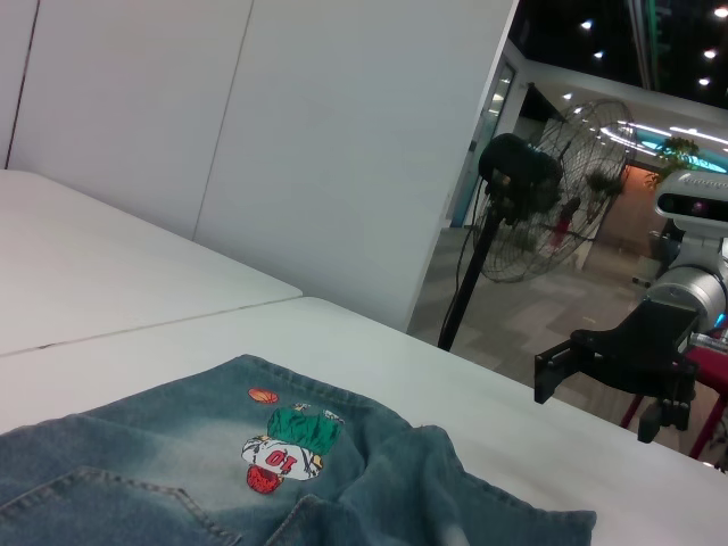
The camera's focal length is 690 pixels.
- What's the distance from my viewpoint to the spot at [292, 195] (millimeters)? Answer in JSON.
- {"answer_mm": 1070}
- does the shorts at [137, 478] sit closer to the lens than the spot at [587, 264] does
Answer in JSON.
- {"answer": true}
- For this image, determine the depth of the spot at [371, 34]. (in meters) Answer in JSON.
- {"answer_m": 1.000}
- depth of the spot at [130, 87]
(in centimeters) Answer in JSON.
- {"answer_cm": 114.6}
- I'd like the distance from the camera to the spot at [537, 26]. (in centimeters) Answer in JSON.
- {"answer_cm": 548.1}
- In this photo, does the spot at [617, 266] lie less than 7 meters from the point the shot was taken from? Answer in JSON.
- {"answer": true}
